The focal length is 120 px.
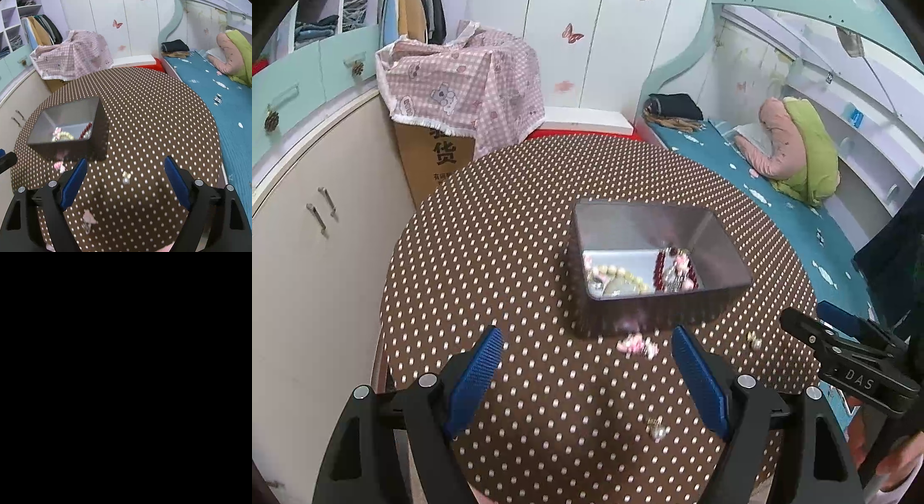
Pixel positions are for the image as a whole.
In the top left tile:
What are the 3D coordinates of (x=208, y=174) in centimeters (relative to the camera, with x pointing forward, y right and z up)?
(14.9, 13.4, -7.7)

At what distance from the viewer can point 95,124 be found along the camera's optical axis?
0.561 ft

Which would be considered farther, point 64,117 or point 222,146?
point 222,146

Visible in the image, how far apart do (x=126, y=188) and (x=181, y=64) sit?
1.268 metres

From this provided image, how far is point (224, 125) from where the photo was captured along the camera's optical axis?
1.700ft

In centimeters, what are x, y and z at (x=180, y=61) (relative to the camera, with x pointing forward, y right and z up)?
(109.2, 60.8, 72.0)

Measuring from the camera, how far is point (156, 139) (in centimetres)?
21.1

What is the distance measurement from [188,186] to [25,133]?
44.2 centimetres

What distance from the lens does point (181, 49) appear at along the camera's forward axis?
1102 mm

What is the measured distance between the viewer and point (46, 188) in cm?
5.9

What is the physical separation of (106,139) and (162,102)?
0.516 feet

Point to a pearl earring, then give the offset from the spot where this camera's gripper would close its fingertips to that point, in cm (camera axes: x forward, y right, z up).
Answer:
(125, 176), offset (4.6, 0.1, -3.9)

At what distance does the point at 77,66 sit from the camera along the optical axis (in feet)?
2.643

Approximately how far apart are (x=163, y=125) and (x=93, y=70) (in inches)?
38.89

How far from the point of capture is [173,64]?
3.497 feet

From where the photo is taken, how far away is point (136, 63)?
1.274 meters

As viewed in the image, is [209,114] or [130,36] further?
[130,36]

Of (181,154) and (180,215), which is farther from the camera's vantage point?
(181,154)
